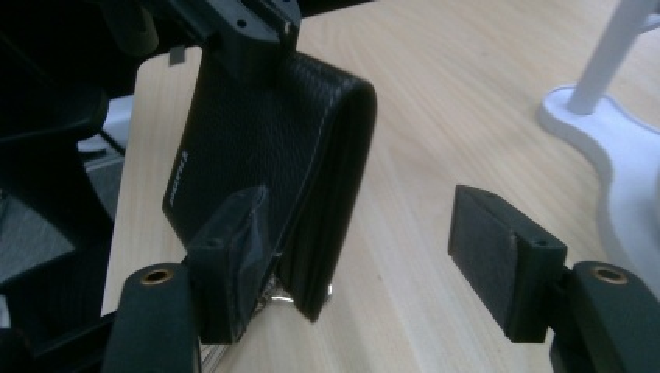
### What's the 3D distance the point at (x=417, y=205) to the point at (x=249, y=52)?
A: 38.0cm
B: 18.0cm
B

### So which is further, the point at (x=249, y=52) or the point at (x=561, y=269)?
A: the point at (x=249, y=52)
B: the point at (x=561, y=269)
A

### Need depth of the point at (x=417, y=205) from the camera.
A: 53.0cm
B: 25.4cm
B

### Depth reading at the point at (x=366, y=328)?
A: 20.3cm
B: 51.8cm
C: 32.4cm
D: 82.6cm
A

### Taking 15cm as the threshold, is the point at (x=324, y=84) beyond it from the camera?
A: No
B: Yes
A

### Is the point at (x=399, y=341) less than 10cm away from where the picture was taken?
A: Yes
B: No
B

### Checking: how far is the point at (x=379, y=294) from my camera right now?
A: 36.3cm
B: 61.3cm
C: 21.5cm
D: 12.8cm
C

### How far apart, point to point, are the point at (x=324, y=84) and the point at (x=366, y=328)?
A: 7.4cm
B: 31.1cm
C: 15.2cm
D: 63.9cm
C

